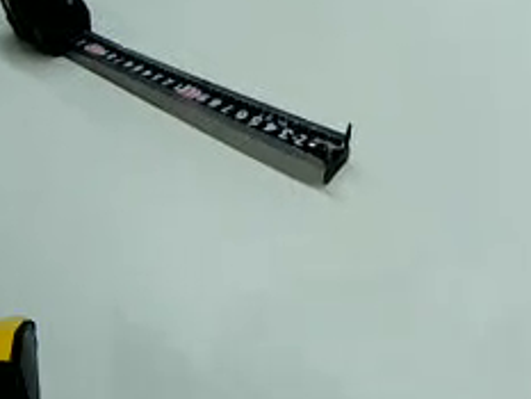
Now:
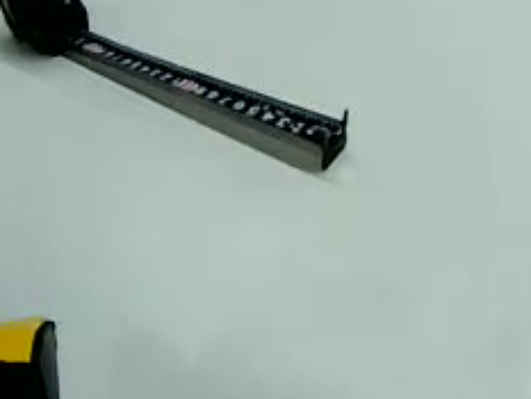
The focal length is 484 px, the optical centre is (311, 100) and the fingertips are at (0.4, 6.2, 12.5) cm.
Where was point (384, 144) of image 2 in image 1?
[389, 154]
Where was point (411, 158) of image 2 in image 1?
[415, 171]
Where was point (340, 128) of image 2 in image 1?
[343, 142]
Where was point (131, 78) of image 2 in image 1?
[133, 82]
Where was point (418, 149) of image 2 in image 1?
[422, 162]
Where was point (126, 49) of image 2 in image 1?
[128, 51]
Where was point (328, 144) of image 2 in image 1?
[331, 157]
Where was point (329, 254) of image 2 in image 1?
[329, 269]
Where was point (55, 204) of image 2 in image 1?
[55, 211]
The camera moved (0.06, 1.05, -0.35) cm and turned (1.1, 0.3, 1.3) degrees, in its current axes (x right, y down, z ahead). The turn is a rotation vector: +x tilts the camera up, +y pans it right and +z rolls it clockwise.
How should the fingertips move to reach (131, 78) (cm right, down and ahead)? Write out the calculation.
Same point in image 1: (133, 82)
Lens distortion: small
Corrected for the turn = (133, 82) rotated by (-1.1, -0.3, -1.3) degrees = (130, 95)
Shift in y = 95 − 78 = 17 px
Pixels from centre = 95 − 100 = -5 px
Depth = (focal length × move down − pixels from centre × move ahead) / shift = (484 × 1.05 − (-5) × (-0.35)) / 17 = (508.2 − 1.75) / 17 = 506.45 / 17 = 29.8 cm
Right of the camera ≈ -11.7 cm
Down from the camera ≈ -1.4 cm
From the fingertips = (right, down, depth) − fingertips = (-11.7, -1.4, 29.8) − (0.4, 6.2, 12.5) = (-12.1, -7.6, 17.3) cm
If I closed now, would that point be between the fingertips? no
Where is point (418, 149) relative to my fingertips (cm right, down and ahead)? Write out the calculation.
Same point in image 1: (422, 162)
Lens distortion: small
Corrected for the turn = (422, 162) rotated by (-1.1, -0.3, -1.3) degrees = (421, 169)
Shift in y = 169 − 149 = 20 px
Pixels from centre = 169 − 100 = 69 px
Depth = (focal length × move down − pixels from centre × move ahead) / shift = (484 × 1.05 − 69 × (-0.35)) / 20 = (508.2 − (-24.15)) / 20 = 532.35 / 20 = 26.6 cm
Right of the camera = (x − centre x) × depth / focal length = (418 − 311) × 26.6 / 484 = 5.9 cm
Down from the camera = (y − centre y) × depth / focal length = (149 − 100) × 26.6 / 484 = 2.7 cm
From the fingertips = (right, down, depth) − fingertips = (5.9, 2.7, 26.6) − (0.4, 6.2, 12.5) = (5.5, -3.5, 14.1) cm
If I closed now, would that point be between the fingertips? no
